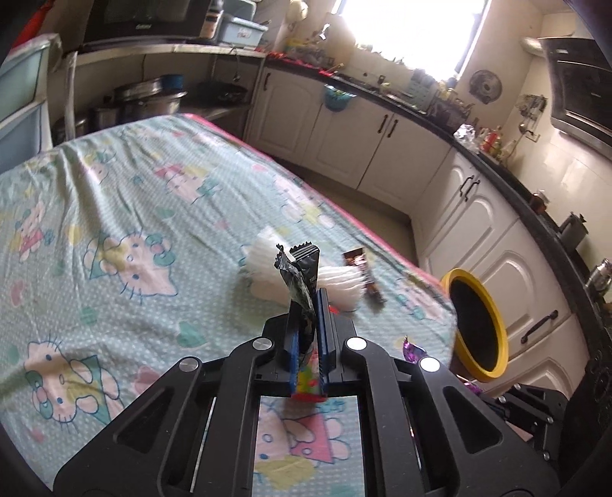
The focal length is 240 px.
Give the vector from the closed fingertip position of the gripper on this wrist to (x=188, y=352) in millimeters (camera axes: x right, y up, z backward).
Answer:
(-102, -60, -41)

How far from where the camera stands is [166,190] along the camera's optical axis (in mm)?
294

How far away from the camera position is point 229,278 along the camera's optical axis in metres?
0.241

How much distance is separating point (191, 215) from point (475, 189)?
3.608ft

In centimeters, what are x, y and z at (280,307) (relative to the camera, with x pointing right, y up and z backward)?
(-2.6, -6.6, -23.8)

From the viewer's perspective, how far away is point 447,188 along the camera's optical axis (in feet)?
3.694

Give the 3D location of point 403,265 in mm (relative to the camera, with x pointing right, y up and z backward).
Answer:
(156, -35, -351)

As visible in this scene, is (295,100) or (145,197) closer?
(145,197)

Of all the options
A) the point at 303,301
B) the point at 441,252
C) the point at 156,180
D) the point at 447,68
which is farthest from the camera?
the point at 447,68

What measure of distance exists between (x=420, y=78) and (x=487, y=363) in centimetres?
191.7

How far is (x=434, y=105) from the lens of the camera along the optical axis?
4.610ft

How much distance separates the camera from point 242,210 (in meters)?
0.313

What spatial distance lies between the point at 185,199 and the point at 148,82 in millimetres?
814

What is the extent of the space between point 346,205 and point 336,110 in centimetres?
62.7

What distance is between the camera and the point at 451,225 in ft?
3.212

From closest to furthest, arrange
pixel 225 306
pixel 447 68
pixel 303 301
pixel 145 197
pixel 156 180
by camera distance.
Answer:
pixel 303 301, pixel 225 306, pixel 145 197, pixel 156 180, pixel 447 68

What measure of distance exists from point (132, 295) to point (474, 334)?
71.1cm

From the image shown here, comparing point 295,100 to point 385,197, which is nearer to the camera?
point 295,100

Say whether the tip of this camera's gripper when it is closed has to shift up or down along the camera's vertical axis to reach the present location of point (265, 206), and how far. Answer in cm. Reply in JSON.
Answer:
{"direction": "up", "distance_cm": 8.8}

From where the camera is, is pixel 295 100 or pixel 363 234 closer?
pixel 363 234

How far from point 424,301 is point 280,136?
142.5 centimetres

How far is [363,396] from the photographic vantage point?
6.3 centimetres

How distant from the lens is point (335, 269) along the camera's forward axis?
264 millimetres

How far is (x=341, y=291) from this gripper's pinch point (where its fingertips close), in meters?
0.128

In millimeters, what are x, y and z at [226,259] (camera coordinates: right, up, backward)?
(-89, -18, -256)

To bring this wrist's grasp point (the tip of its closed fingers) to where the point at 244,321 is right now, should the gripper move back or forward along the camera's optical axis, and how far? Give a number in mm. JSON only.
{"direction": "forward", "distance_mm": 84}

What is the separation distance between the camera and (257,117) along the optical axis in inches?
54.76
